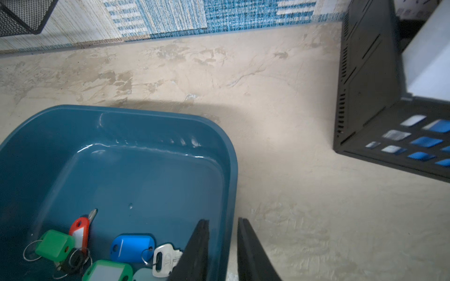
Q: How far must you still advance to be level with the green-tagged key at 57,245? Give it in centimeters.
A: 3.5
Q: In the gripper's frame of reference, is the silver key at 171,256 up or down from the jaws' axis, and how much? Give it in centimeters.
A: 7.7 down
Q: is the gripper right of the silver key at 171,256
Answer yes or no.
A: yes
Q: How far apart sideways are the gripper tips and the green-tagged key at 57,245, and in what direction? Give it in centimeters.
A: 17.0 left
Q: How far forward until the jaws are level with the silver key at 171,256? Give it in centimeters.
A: 2.8
